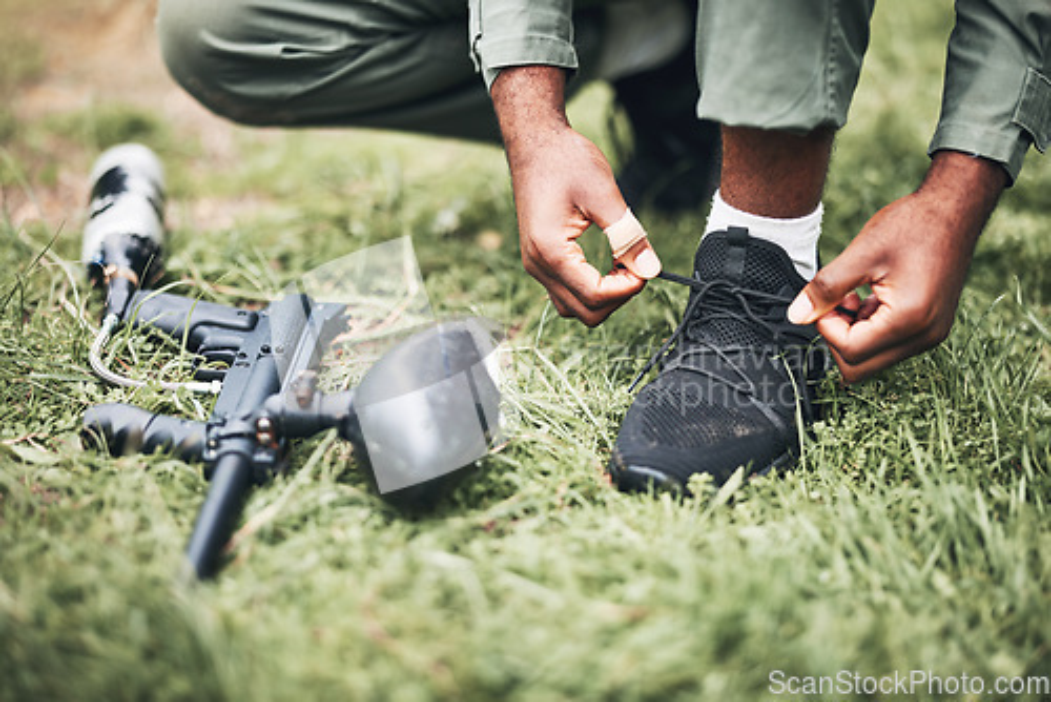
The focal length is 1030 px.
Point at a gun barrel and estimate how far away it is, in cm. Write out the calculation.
Position in the image: (219, 513)
Endpoints: (196, 579), (244, 442)
Apparent size = sqrt((244 - 196)^2 + (579 - 442)^2) = 145 px
Actual size ≈ 9.1 cm
Distance from the camera = focal length * actual size / apparent size = 1030 * 9.1 / 145 = 64.6 cm
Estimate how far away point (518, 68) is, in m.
0.77
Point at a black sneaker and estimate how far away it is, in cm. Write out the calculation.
Position in the image: (726, 375)
Endpoints: (673, 488), (780, 249)
Apparent size = sqrt((780 - 673)^2 + (488 - 249)^2) = 262 px
Actual size ≈ 19.6 cm
Distance from the camera = focal length * actual size / apparent size = 1030 * 19.6 / 262 = 77.1 cm
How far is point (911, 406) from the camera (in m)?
0.78
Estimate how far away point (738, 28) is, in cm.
68.0
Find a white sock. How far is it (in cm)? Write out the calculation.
Position in the image: (774, 232)
Endpoints: (711, 209), (816, 246)
Apparent size = sqrt((816 - 711)^2 + (246 - 209)^2) = 111 px
Actual size ≈ 8.4 cm
Distance from the camera = focal length * actual size / apparent size = 1030 * 8.4 / 111 = 77.9 cm
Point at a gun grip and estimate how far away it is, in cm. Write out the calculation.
Position in the image: (141, 431)
Endpoints: (85, 423), (204, 440)
Apparent size = sqrt((204 - 85)^2 + (440 - 423)^2) = 120 px
Actual size ≈ 8.4 cm
Distance from the camera = focal length * actual size / apparent size = 1030 * 8.4 / 120 = 72.1 cm
